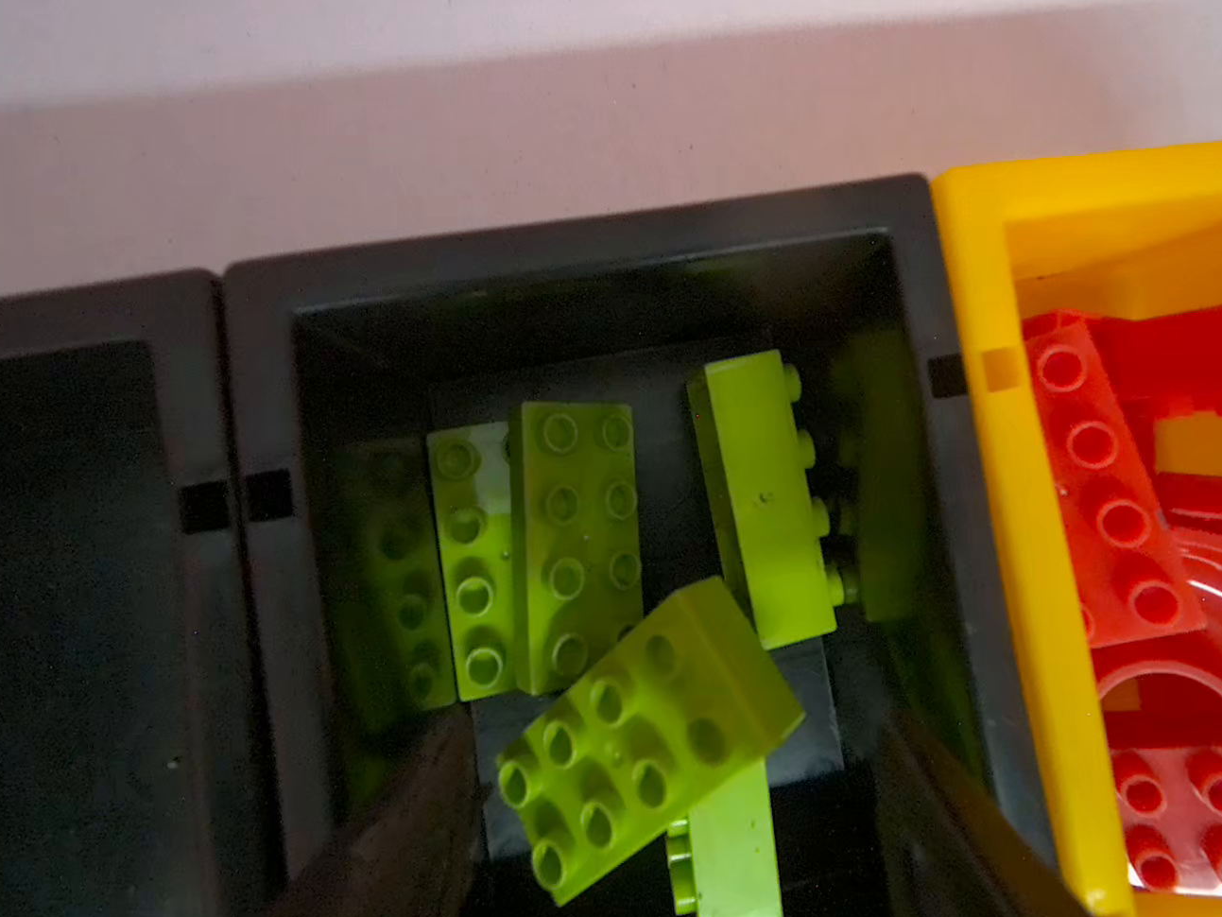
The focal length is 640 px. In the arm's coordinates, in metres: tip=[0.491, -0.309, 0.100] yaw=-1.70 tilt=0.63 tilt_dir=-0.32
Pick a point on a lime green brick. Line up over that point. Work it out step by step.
Lime green brick: at (684, 704)
Where the gripper would land: (644, 684)
Offset right in the picture ≈ 0.008 m
Offset up in the picture ≈ -0.004 m
Picture right, in the arm's axes = (cos(yaw), sin(yaw)) = (cos(-1.70), sin(-1.70)) = (-0.129, -0.992)
Picture up, in the arm's axes = (-sin(yaw), cos(yaw)) = (0.992, -0.129)
Move = offset right * picture right + offset up * picture up = 0.008 * (-0.129, -0.992) + (-0.004) * (0.992, -0.129) = (-0.005, -0.007) m
Goal = tip + move = (0.491, -0.309) + (-0.005, -0.007) = (0.486, -0.316) m
Length of the move = sqrt((-0.005)^2 + (-0.007)^2) = 0.009 m
Lined up before the move (within 0.02 m)? 0.009 < 0.02, so yes
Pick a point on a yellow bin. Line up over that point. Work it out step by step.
Yellow bin: at (1208, 224)
Where the gripper would land: (644, 684)
Offset right in the picture ≈ 0.117 m
Offset up in the picture ≈ 0.087 m
Picture right, in the arm's axes = (cos(yaw), sin(yaw)) = (cos(-1.70), sin(-1.70)) = (-0.129, -0.992)
Picture up, in the arm's axes = (-sin(yaw), cos(yaw)) = (0.992, -0.129)
Move = offset right * picture right + offset up * picture up = 0.117 * (-0.129, -0.992) + 0.087 * (0.992, -0.129) = (0.071, -0.127) m
Goal = tip + move = (0.491, -0.309) + (0.071, -0.127) = (0.562, -0.436) m
Length of the move = sqrt(0.071^2 + (-0.127)^2) = 0.145 m
Lined up before the move (within 0.02 m)? 0.145 >= 0.02, so no
